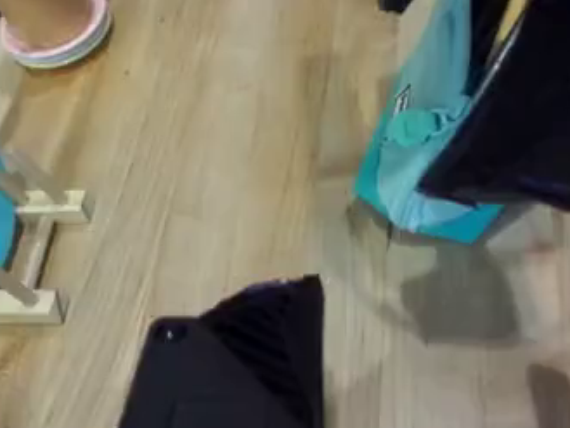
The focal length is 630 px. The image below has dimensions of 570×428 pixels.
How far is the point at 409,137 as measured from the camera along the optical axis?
30.5cm

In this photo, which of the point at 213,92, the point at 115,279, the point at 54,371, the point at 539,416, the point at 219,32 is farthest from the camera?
the point at 219,32

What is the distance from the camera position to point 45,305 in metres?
0.36

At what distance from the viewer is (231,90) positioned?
0.44m

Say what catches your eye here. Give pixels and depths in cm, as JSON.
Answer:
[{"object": "wooden peg rack", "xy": [33, 307], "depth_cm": 35.9}]

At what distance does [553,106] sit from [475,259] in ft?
0.58

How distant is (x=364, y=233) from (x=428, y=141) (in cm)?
8.6

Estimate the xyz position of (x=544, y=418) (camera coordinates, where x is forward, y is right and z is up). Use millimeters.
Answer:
(293, 126, -99)

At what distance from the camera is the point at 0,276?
1.093 feet

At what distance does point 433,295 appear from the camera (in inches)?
13.21

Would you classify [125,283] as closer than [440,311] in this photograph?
No

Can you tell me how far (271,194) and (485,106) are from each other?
207 millimetres

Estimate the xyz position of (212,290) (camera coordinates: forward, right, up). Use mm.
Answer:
(363, -41, -44)

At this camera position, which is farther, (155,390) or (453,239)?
(453,239)

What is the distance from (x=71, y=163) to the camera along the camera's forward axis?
431 mm

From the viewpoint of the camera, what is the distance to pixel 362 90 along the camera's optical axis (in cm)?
41.8

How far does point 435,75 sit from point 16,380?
0.915 feet

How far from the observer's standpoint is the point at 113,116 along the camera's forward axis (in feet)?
1.46
